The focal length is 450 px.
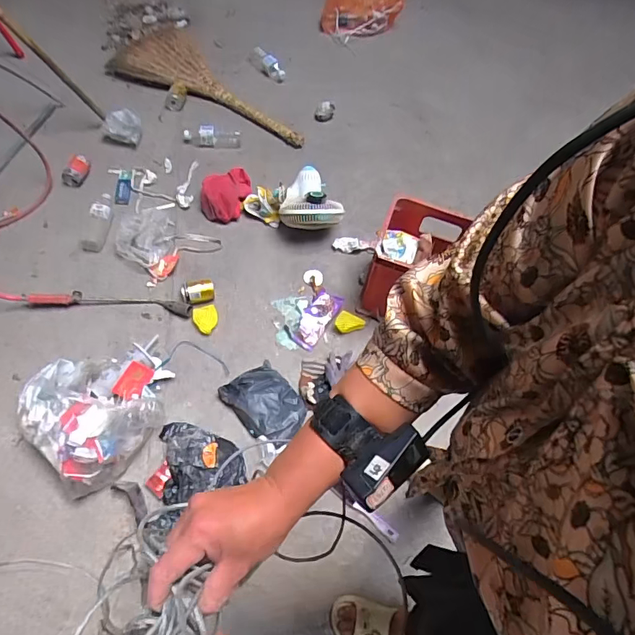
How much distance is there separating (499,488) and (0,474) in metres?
1.176

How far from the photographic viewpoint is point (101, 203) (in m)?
1.356

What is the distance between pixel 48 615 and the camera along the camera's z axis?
951mm

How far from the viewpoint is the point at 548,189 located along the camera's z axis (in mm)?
265

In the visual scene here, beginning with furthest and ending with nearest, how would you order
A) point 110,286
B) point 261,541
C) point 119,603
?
1. point 110,286
2. point 119,603
3. point 261,541

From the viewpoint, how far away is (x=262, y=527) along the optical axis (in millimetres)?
341

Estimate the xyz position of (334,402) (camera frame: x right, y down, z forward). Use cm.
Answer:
(1.4, 7.1, 37.5)

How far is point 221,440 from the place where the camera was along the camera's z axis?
3.777 feet

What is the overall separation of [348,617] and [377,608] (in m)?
0.066

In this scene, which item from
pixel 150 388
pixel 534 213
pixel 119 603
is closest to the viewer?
pixel 534 213

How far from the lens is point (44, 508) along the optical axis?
40.28 inches

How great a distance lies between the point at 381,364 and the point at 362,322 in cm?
96.0

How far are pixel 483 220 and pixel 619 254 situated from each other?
114mm

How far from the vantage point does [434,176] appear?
173.2 cm

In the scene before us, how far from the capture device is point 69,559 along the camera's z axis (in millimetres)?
986

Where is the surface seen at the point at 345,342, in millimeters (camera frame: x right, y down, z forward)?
(81, 74, 1325)

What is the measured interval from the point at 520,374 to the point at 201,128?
5.157 ft

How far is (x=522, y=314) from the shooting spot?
0.292 metres

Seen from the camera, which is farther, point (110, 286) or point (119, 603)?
point (110, 286)

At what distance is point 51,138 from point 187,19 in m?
0.688

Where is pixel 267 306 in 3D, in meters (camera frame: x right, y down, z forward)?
(-0.153, -0.035, 1.372)

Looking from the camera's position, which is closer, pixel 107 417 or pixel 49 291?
pixel 107 417

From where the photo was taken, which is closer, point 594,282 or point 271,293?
point 594,282
